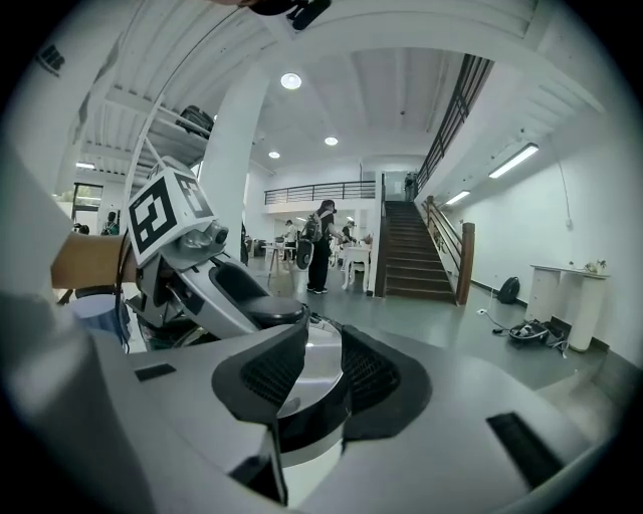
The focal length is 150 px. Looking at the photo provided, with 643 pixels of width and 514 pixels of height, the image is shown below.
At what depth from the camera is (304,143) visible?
6307 mm

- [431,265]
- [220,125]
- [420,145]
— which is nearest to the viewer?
[220,125]

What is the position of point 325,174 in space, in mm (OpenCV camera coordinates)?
(35, -3688, 6807)

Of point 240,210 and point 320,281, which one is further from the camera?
point 320,281

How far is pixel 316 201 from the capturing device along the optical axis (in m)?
6.775

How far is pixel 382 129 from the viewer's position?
541.5 centimetres

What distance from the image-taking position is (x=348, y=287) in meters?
2.840

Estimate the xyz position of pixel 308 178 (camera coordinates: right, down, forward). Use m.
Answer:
(-0.747, -3.565, 6.969)

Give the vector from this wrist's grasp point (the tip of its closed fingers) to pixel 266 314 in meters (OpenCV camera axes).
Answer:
(-0.050, 0.010, 0.031)

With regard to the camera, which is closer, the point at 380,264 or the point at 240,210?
the point at 240,210

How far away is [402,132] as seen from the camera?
5200mm

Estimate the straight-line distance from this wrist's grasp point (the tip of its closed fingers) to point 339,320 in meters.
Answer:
1.698

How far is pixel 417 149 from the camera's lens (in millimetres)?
5132

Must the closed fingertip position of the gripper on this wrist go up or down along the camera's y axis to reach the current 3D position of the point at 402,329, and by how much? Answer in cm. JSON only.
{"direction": "down", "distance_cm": 76.8}

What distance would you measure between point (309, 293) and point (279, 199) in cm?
616.6

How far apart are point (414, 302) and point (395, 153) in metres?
6.323

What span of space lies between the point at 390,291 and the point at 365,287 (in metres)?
0.446

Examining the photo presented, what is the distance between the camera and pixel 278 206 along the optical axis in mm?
7209

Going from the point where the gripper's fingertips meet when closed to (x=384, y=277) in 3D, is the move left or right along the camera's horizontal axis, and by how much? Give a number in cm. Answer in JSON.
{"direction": "right", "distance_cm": 96.6}

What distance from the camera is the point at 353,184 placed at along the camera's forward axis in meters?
6.470

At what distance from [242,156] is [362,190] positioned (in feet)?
20.433

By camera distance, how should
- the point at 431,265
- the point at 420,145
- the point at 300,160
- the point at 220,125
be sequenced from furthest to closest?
1. the point at 300,160
2. the point at 420,145
3. the point at 431,265
4. the point at 220,125

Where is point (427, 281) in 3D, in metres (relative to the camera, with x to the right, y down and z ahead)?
(1.813, 0.537, 2.344)

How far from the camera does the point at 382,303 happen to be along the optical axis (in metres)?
2.070

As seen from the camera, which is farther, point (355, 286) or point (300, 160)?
point (300, 160)

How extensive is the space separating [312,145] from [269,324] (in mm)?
8058

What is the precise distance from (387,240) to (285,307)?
7.822 ft
